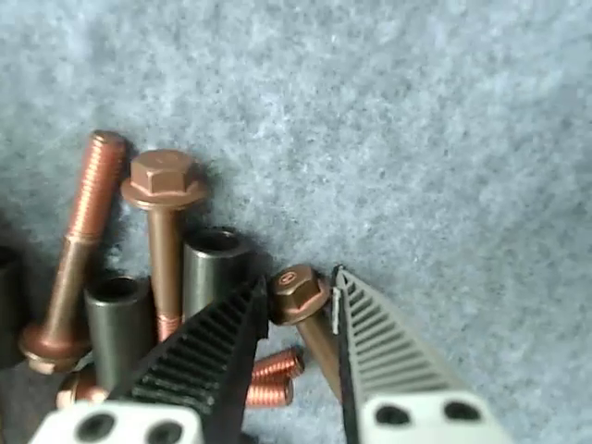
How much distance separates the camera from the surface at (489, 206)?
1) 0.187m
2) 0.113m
2)
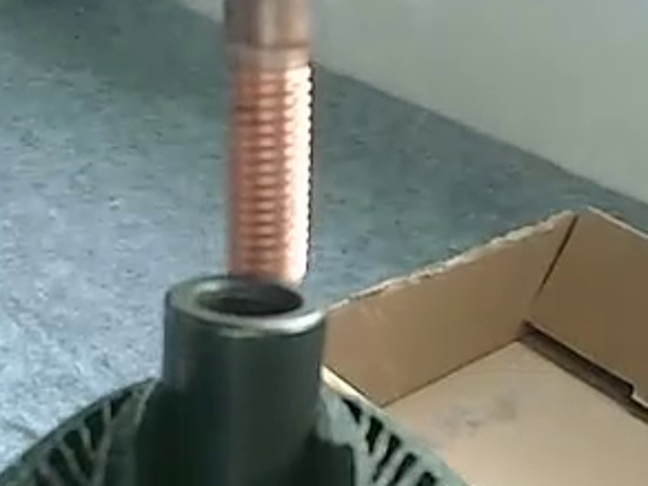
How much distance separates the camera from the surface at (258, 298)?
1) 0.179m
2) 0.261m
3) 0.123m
3)
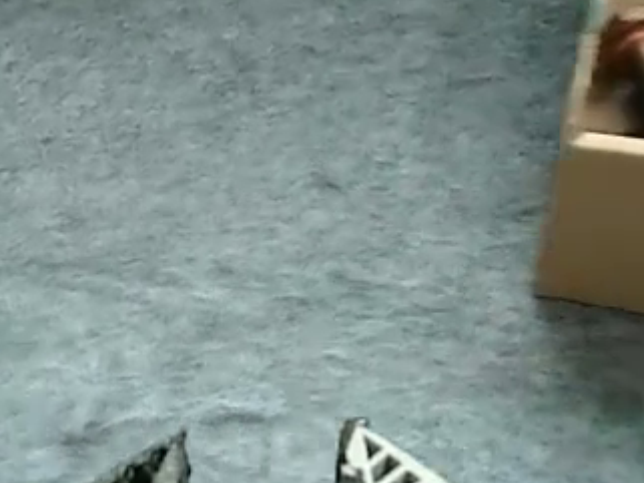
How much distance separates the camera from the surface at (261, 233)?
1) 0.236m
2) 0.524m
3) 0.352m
1)
